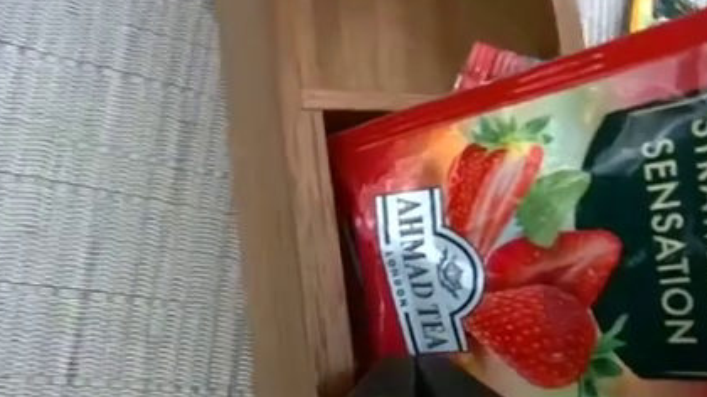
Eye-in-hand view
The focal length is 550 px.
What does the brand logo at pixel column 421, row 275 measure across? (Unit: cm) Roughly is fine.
From the image, the width of the brand logo at pixel column 421, row 275 is estimated at 2 cm.
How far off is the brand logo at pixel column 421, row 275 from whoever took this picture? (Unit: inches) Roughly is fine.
The distance from the camera to the brand logo at pixel column 421, row 275 is 4 in.
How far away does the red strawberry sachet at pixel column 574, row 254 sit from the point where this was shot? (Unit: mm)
Measured from the camera, the red strawberry sachet at pixel column 574, row 254 is 89 mm away.
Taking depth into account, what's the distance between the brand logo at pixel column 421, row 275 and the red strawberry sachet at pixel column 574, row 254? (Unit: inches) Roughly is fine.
The segment joining the brand logo at pixel column 421, row 275 and the red strawberry sachet at pixel column 574, row 254 has a length of 1 in.
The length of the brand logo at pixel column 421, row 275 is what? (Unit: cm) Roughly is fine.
The estimated length of the brand logo at pixel column 421, row 275 is 3 cm.
